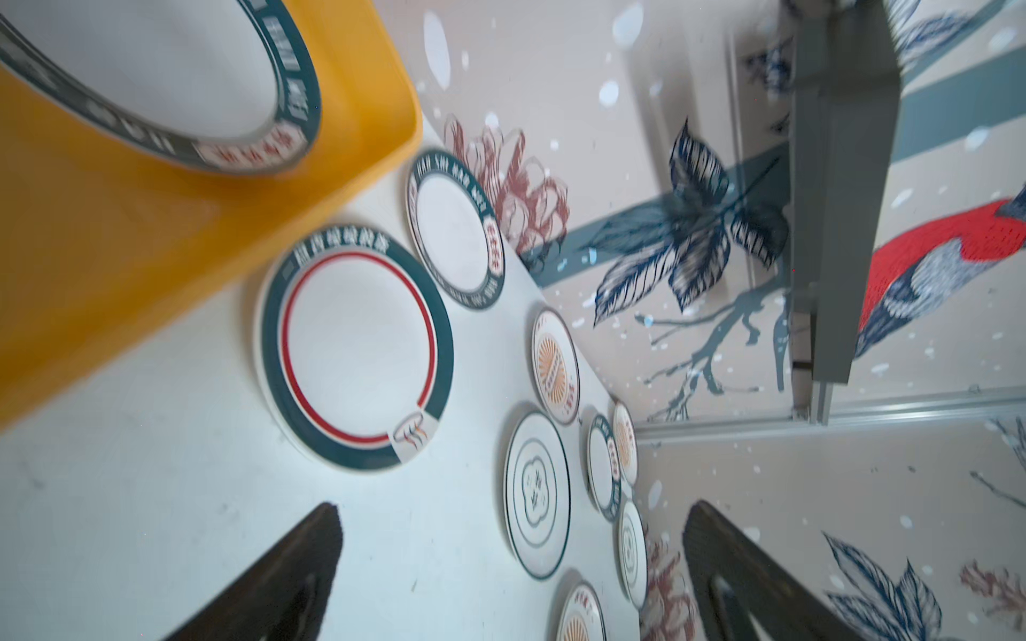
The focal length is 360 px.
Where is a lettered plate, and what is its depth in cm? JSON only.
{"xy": [354, 335], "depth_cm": 28.6}
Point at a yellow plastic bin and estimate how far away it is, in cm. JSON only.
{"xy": [130, 232], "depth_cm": 17.6}
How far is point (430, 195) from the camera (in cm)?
40.8
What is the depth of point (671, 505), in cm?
86.7
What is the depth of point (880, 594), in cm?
62.3
